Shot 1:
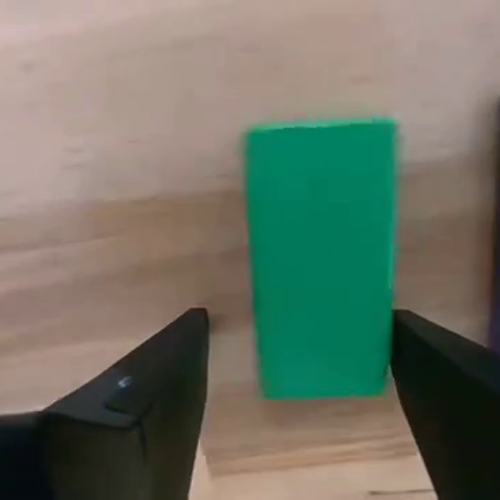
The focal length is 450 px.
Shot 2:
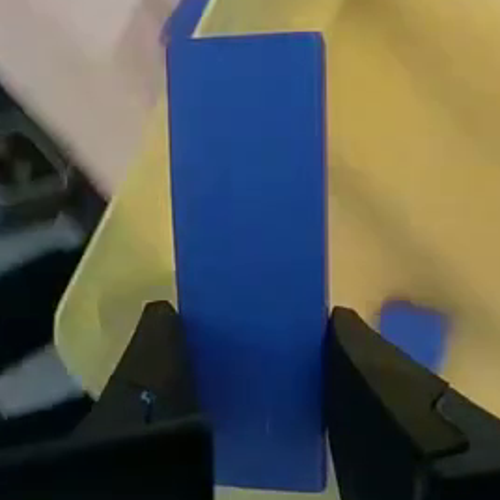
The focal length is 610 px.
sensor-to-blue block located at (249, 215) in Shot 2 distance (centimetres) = 9.2
